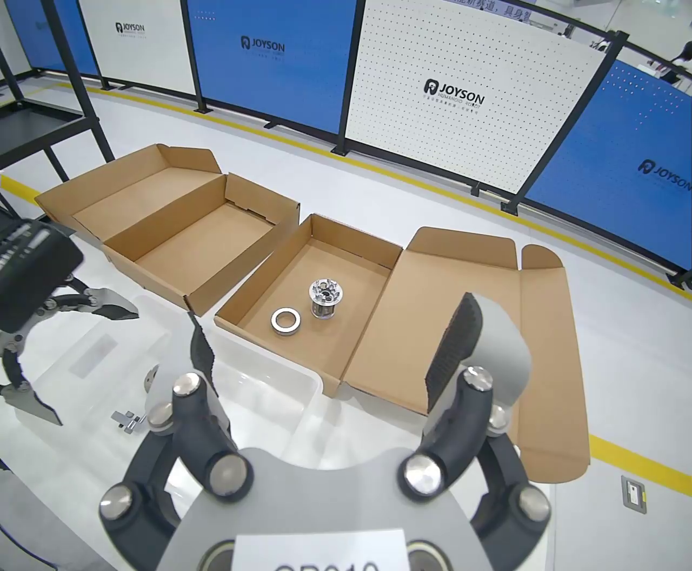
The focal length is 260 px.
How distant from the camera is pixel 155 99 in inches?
84.60

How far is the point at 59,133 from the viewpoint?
0.533m

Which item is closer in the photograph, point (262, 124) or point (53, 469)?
point (53, 469)

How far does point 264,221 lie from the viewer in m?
0.611

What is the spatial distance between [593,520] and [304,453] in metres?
1.096

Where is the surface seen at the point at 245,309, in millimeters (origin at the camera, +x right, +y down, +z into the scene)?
(-160, 33, 459)

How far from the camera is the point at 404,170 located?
1.799 meters

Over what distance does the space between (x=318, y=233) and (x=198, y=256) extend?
0.251 m

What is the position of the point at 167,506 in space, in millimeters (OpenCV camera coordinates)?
(-46, 58, 69)

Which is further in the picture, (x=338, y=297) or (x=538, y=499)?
(x=338, y=297)

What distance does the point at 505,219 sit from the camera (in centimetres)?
155.8

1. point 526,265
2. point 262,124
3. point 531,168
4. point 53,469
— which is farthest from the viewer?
point 262,124

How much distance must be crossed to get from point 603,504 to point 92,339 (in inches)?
56.83

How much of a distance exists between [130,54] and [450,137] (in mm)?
2652

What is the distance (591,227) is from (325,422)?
2.045 meters

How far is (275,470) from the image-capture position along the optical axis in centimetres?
6.2

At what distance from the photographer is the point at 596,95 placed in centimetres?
111.2

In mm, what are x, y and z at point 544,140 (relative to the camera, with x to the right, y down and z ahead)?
(1145, -837, 1340)

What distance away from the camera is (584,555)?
0.701 meters

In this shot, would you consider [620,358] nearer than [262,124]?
Yes

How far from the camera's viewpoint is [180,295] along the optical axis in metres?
0.396

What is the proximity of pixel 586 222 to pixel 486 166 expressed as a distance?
2.304 ft

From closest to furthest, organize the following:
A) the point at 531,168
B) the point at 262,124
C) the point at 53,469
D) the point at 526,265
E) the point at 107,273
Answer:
the point at 53,469
the point at 526,265
the point at 107,273
the point at 531,168
the point at 262,124
